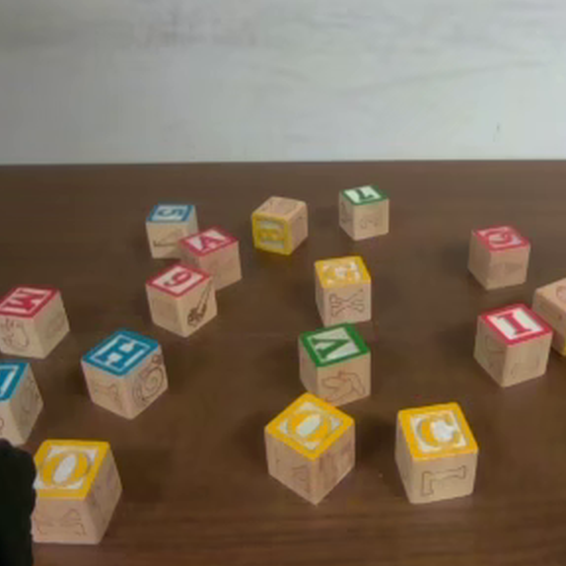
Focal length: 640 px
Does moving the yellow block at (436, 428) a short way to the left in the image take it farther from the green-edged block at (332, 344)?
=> no
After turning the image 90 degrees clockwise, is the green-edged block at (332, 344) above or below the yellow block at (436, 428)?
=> above
